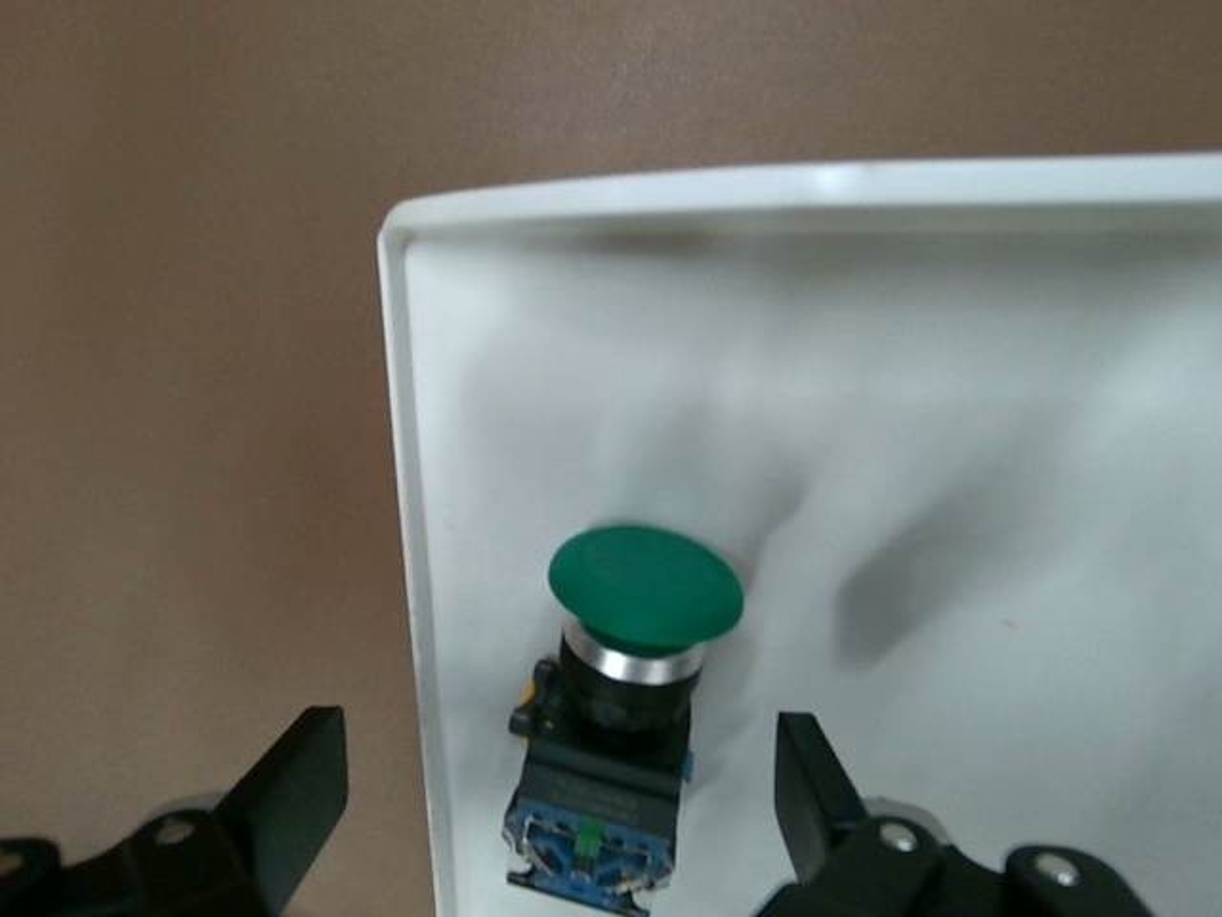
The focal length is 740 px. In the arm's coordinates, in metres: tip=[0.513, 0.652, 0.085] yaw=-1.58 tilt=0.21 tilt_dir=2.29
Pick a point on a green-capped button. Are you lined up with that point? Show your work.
Green-capped button: at (646, 591)
Where the gripper would land: (584, 678)
Offset right in the image ~ 0.015 m
Offset up in the image ~ 0.023 m
Image right, in the arm's axes = (cos(yaw), sin(yaw)) = (cos(-1.58), sin(-1.58)) = (-0.009, -1.000)
Image up, in the arm's axes = (-sin(yaw), cos(yaw)) = (1.000, -0.009)
Move = offset right * image right + offset up * image up = 0.015 * (-0.009, -1.000) + 0.023 * (1.000, -0.009) = (0.023, -0.015) m
Goal = tip + move = (0.513, 0.652) + (0.023, -0.015) = (0.536, 0.637) m
Length of the move = sqrt(0.023**2 + (-0.015)**2) = 0.027 m
Lined up (within 0.02 m)? 0.027 >= 0.02, so no
